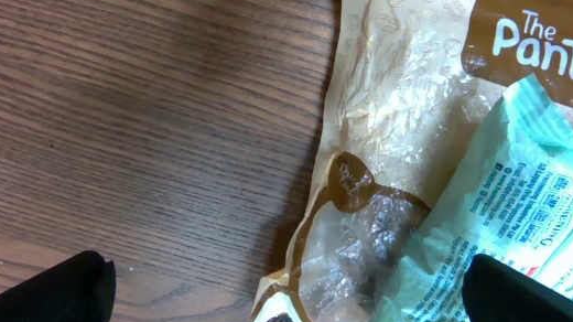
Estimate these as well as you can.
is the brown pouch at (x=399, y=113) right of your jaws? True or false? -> True
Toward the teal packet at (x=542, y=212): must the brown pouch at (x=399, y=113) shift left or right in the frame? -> Right
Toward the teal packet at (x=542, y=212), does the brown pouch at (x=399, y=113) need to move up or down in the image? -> Down
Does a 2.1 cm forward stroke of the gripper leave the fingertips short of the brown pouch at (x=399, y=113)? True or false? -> True
